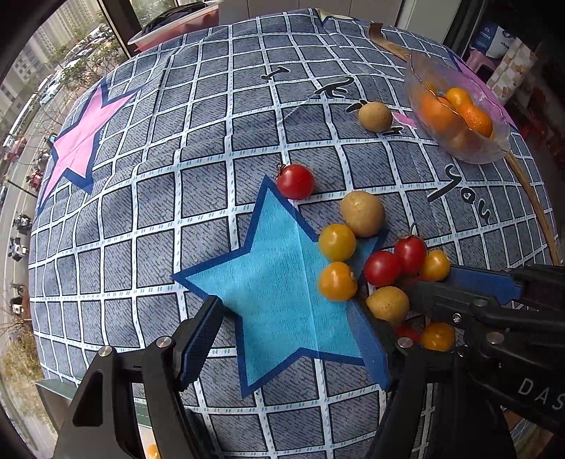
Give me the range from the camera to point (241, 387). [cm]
11.3
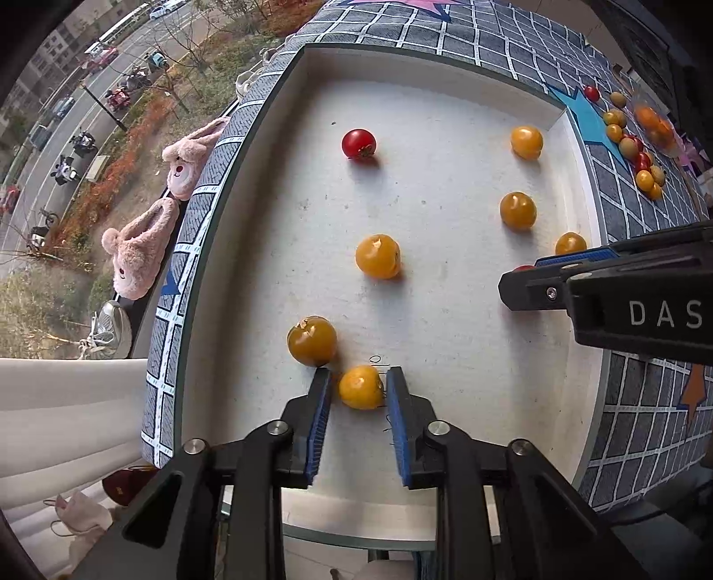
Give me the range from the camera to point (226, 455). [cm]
6.8
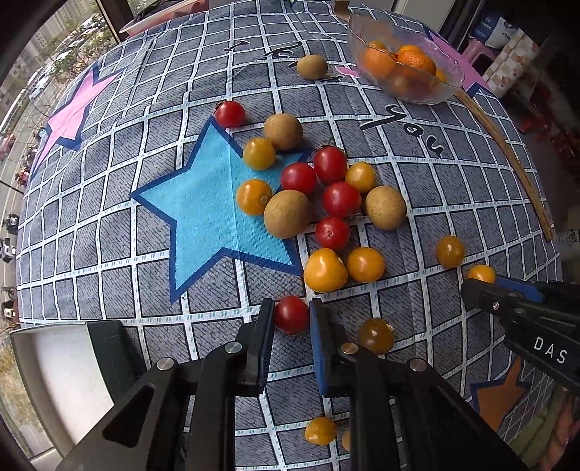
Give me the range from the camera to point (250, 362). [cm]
6.8
